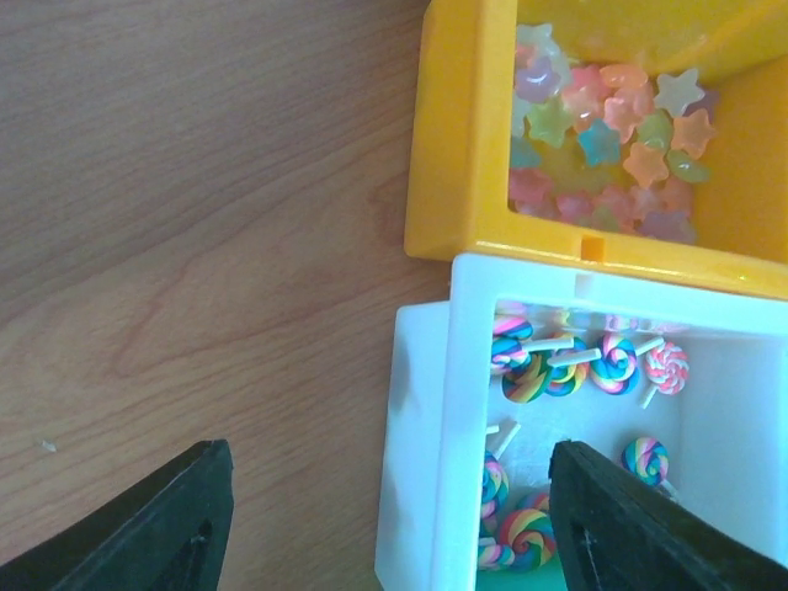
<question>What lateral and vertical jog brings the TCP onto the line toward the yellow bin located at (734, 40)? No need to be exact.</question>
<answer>Right by 14 cm, then up by 9 cm</answer>
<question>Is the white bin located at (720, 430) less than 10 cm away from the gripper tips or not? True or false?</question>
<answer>False</answer>
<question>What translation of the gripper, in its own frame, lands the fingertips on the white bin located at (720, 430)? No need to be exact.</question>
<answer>Right by 14 cm, then down by 7 cm, then forward by 9 cm</answer>
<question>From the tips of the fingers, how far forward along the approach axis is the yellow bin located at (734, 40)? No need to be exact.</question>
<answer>15 cm</answer>
